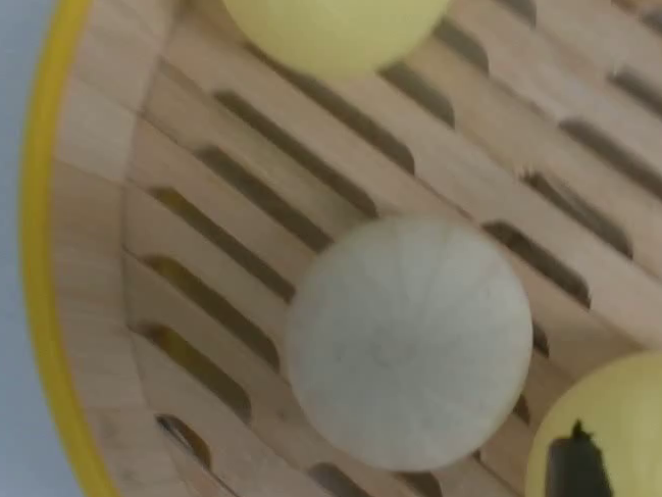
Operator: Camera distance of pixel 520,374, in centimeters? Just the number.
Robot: 18.4
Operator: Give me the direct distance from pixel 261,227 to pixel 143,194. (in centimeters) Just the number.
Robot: 3.1
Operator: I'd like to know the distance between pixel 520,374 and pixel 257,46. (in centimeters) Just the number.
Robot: 9.0
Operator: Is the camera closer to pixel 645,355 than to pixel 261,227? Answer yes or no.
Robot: Yes
